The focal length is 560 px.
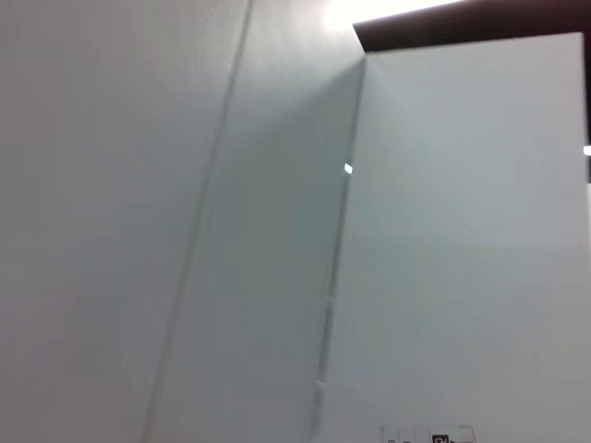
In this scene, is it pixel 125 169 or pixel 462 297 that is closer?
pixel 125 169

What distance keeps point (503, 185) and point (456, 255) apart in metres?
0.144

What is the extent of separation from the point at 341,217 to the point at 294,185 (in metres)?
0.194

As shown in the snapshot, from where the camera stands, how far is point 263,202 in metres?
0.761

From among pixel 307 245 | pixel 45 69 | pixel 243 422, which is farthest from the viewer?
pixel 307 245

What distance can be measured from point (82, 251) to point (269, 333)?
1.137 feet

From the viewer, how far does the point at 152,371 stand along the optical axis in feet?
1.809

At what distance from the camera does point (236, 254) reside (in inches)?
27.40

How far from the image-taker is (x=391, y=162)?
1040mm

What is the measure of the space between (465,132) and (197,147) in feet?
1.887

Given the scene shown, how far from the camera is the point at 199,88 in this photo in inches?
24.88

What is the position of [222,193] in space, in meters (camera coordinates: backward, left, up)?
(-0.669, 0.079, 0.037)

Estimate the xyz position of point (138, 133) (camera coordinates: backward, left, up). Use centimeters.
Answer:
(-53.9, 14.4, 8.7)

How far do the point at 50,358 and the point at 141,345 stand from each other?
10.5 cm

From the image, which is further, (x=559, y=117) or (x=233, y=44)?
(x=559, y=117)

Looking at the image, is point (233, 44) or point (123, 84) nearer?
point (123, 84)

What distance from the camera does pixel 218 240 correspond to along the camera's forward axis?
0.659 m

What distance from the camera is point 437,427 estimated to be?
820 millimetres

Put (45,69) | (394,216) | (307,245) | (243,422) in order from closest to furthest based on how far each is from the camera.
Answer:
(45,69)
(243,422)
(307,245)
(394,216)

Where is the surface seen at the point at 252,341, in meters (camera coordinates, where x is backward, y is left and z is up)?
(-0.724, 0.047, -0.151)

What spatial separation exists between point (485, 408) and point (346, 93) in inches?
23.32

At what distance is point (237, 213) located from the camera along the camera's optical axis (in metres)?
0.701

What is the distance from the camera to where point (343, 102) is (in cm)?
104.3
